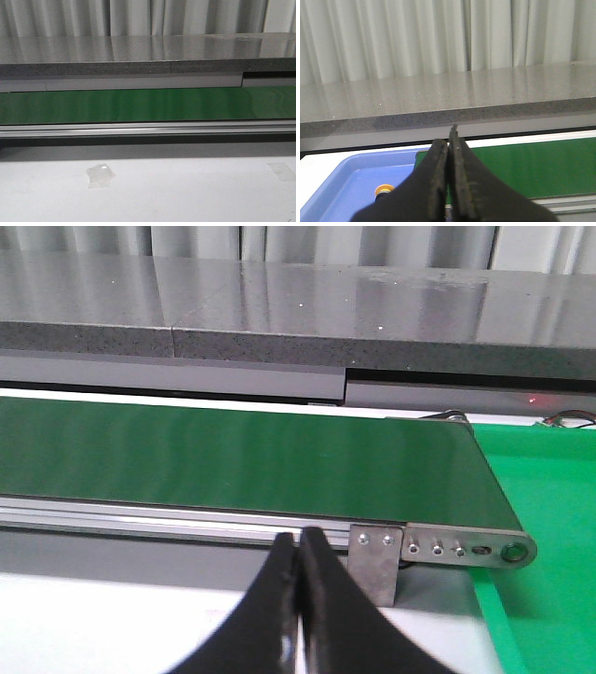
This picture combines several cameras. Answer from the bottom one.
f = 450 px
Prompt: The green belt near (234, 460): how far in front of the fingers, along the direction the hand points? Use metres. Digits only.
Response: 0.22

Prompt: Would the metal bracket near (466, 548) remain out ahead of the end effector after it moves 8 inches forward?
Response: No.

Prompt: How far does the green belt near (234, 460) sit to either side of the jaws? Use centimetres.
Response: left 5

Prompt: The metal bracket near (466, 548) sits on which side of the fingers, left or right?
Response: right

